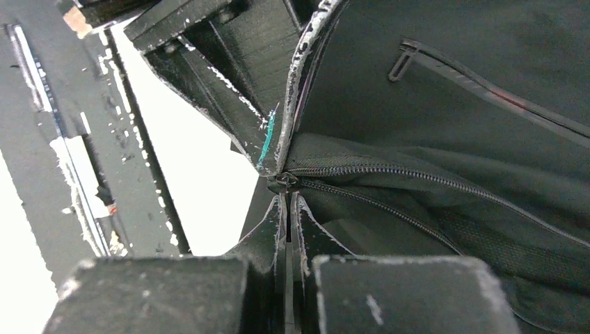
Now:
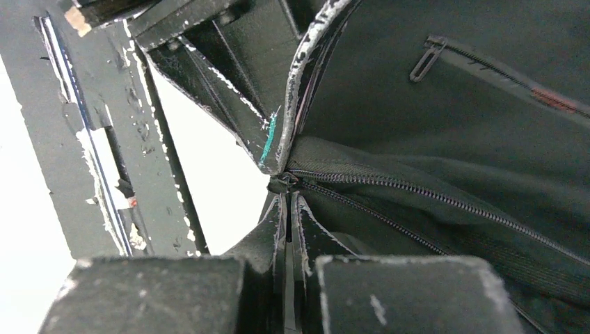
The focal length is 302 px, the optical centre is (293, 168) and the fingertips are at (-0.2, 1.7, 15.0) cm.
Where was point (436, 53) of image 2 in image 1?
[411, 55]
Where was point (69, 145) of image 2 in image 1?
[42, 154]
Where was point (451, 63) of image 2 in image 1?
[423, 65]
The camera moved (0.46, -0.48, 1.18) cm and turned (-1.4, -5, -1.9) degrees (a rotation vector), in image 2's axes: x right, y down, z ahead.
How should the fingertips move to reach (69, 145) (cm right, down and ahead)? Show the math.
Match in image 1: (42, 154)
Lens distortion: small
Corrected for the turn = (42, 154) rotated by (1.4, 5, 1.9) degrees = (84, 140)
Shift in x = 84 − 69 = 15 px
Pixels from centre = 84 − 293 = -209 px
Depth = (focal length × move right − pixels from centre × move ahead) / shift = (302 × 0.46 − (-209) × 1.18) / 15 = (138.92 − (-246.62)) / 15 = 385.54 / 15 = 25.7 cm
Right of the camera ≈ -19.3 cm
Down from the camera ≈ -1.9 cm
Offset = (right, down, depth) − fingertips = (-19.3, -1.9, 25.7) − (-0.2, 1.7, 15.0) = (-19.1, -3.6, 10.7) cm
Between the fingers? no
